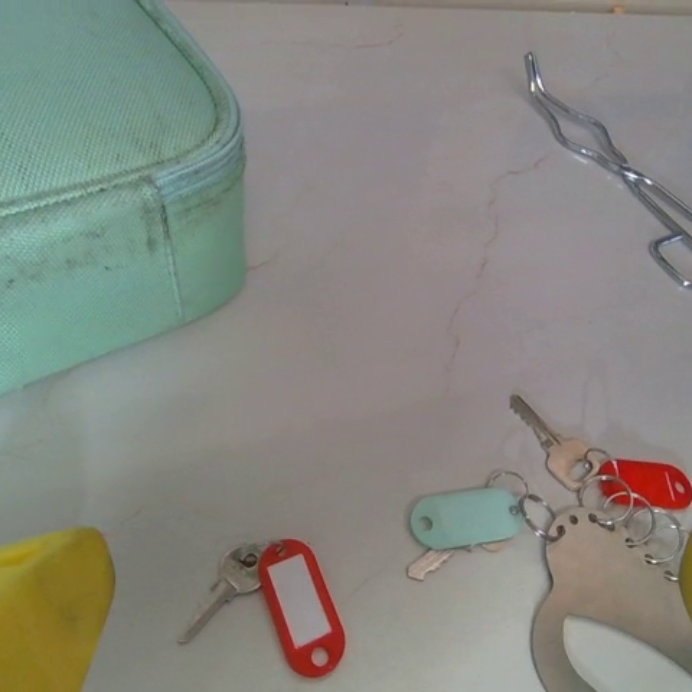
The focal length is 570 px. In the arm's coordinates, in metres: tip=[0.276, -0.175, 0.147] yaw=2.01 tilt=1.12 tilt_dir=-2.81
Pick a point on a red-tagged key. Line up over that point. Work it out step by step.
Red-tagged key: pixel (309, 630)
Going straight down, the gripper lands at: (312, 673)
Offset right in the picture ≈ -0.003 m
Offset up in the picture ≈ 0.013 m
Picture right, in the arm's axes = (cos(yaw), sin(yaw)) = (cos(2.01), sin(2.01)) = (-0.425, 0.905)
Picture up, in the arm's axes = (-sin(yaw), cos(yaw)) = (-0.905, -0.425)
Move = offset right × picture right + offset up × picture up = -0.003 × (-0.425, 0.905) + 0.013 × (-0.905, -0.425) = (-0.010, -0.008) m
Goal = tip + move = (0.276, -0.175) + (-0.010, -0.008) = (0.266, -0.183) m
Length of the move = √((-0.010)² + (-0.008)²) = 0.013 m
Lined up before the move (within 0.02 m)? 0.013 < 0.02, so yes
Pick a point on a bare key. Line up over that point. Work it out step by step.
Bare key: pixel (565, 453)
Going straight down, the gripper lands at: (312, 673)
Offset right in the picture ≈ 0.113 m
Offset up in the picture ≈ 0.095 m
Picture right, in the arm's axes = (cos(yaw), sin(yaw)) = (cos(2.01), sin(2.01)) = (-0.425, 0.905)
Picture up, in the arm's axes = (-sin(yaw), cos(yaw)) = (-0.905, -0.425)
Move = offset right × picture right + offset up × picture up = 0.113 × (-0.425, 0.905) + 0.095 × (-0.905, -0.425) = (-0.134, 0.062) m
Goal = tip + move = (0.276, -0.175) + (-0.134, 0.062) = (0.142, -0.113) m
Length of the move = √((-0.134)² + 0.062²) = 0.148 m
Lined up before the move (within 0.02 m)? 0.148 ≥ 0.02, so no
